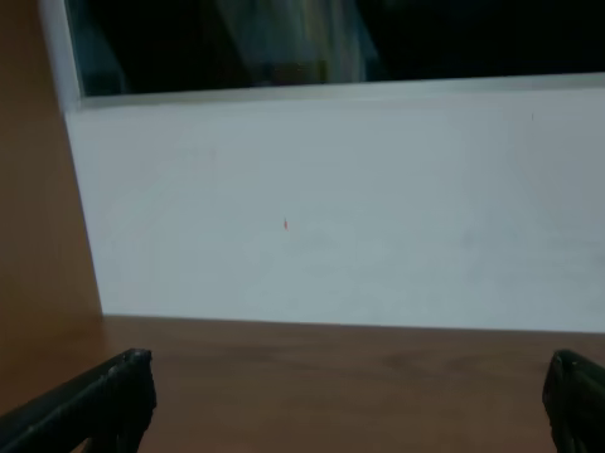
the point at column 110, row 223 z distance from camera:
72.3 centimeters
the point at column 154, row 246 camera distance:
71.3 centimeters
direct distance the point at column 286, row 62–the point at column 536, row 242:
45.3 centimeters
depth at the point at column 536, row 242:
56.3 centimeters
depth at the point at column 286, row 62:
61.3 centimeters
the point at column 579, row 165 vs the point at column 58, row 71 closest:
The point at column 579, row 165
